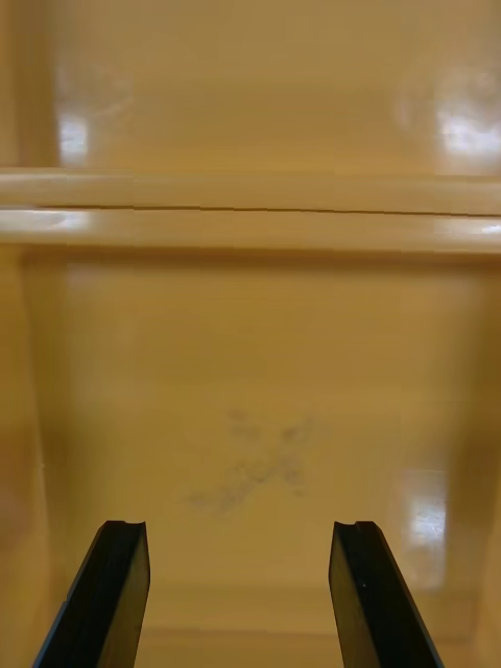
Is the spot at (258, 68) more distant from the camera than 0.09m? Write 1 for yes and 0 for no. -> 1
Can you tell how far the spot at (103, 213) is from the camera? -> 0.173m
Checking: how far is the spot at (282, 553) from my camera right now? -> 0.278m
Estimate the distance from the camera to the spot at (183, 478). -> 0.267m
Which lies at the greater depth: the spot at (120, 236) or the spot at (210, 380)? -> the spot at (210, 380)
Tell me the distance from the viewpoint to the spot at (392, 151). -> 0.224m
